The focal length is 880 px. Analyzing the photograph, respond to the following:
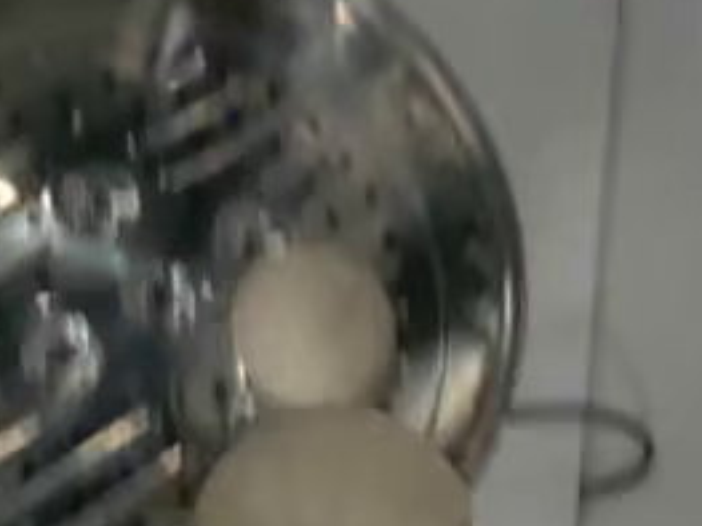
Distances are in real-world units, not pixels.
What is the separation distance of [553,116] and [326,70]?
0.296 metres

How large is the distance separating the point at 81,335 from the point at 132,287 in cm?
3.2

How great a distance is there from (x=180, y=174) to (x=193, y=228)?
0.028 m

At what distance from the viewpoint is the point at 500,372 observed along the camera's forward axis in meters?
0.354

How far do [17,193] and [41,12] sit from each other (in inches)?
3.27

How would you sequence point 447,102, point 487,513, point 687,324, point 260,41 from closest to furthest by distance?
1. point 447,102
2. point 260,41
3. point 487,513
4. point 687,324

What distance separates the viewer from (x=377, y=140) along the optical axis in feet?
1.419

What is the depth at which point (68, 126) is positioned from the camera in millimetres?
411

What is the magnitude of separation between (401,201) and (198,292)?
0.349ft

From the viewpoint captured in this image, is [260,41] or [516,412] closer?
[260,41]

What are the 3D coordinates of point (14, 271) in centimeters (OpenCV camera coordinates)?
(-15.1, 0.4, 38.4)

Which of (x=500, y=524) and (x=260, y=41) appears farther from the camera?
(x=500, y=524)

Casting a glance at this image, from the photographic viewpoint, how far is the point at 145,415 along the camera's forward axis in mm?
382

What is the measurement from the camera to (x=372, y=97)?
0.422m

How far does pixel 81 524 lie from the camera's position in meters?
0.359

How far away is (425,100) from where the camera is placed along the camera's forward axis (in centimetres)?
39.2

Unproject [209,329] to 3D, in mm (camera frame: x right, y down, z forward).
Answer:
(-66, 31, 399)

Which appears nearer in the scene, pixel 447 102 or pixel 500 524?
pixel 447 102

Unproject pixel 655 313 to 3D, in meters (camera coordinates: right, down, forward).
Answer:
(0.219, 0.038, 0.646)

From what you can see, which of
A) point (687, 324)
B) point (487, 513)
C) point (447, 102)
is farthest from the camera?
point (687, 324)

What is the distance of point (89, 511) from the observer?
36.2 cm

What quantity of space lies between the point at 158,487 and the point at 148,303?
84 mm

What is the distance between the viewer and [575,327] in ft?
2.054
